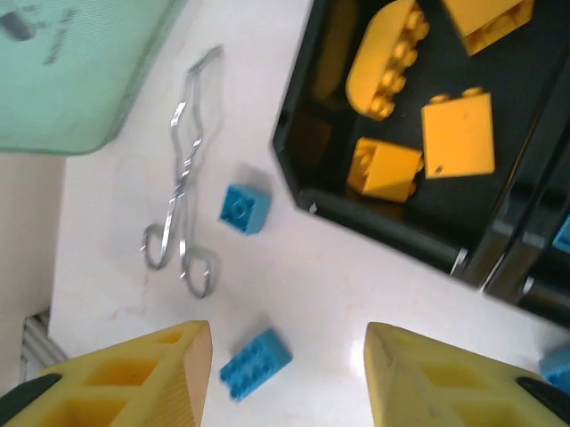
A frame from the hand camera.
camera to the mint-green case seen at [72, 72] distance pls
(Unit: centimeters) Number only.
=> 31
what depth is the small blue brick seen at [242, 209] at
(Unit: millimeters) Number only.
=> 280
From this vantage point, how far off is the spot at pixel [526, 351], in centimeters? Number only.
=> 20
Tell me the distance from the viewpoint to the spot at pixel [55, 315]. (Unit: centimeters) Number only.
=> 51
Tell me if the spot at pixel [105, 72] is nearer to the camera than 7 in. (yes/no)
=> no
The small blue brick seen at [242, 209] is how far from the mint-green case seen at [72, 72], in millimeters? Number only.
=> 200
